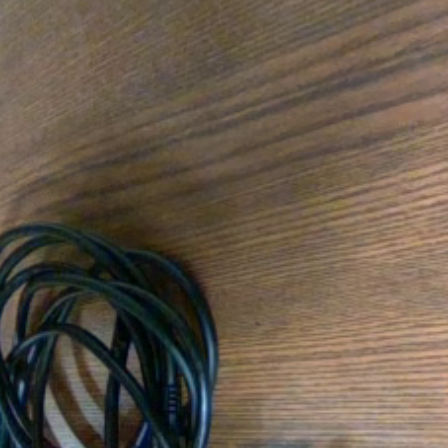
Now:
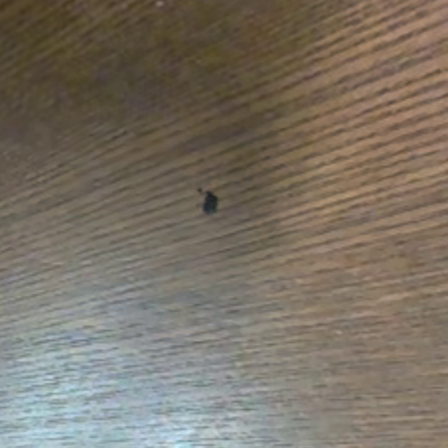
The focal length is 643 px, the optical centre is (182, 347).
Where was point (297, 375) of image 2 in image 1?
out of view
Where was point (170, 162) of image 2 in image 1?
[437, 350]
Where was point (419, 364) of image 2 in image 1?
out of view
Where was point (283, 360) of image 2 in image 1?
out of view
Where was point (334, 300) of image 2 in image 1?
out of view
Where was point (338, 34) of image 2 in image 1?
out of view
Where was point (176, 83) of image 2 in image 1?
out of view
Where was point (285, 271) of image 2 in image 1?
out of view
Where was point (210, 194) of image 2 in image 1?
out of view
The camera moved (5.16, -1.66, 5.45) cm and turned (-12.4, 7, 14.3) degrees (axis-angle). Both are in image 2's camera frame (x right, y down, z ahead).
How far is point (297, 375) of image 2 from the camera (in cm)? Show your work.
Same point in image 1: out of view, so can't triangulate
Depth ≈ 16.4 cm
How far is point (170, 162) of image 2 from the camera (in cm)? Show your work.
Same point in image 1: (437, 350)
Lens distortion: small
With the camera's turn undone = (437, 350) rotated by (12.4, -7, -14.3) degrees = (333, 159)
Shift in x = 333 − 170 = 163 px
Pixels from centre = 333 − 182 = 151 px
Depth = (focal length × move right − pixels from centre × move ahead) ÷ shift = (643 × 5.16 − 151 × 5.45) ÷ 163 = (3317.88 − 822.95) ÷ 163 = 2494.93 ÷ 163 = 15.3 cm
